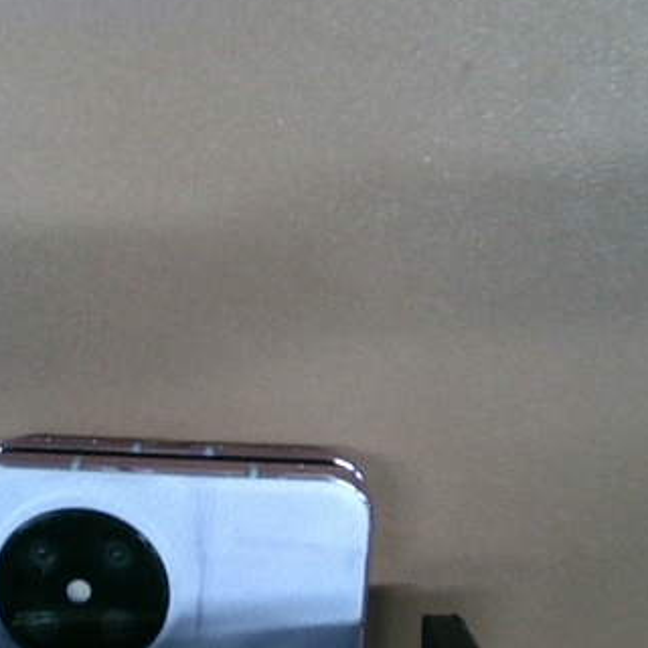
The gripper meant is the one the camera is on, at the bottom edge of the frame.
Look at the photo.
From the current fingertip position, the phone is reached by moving 0.003 m to the left, 0.019 m up and 0.023 m back.
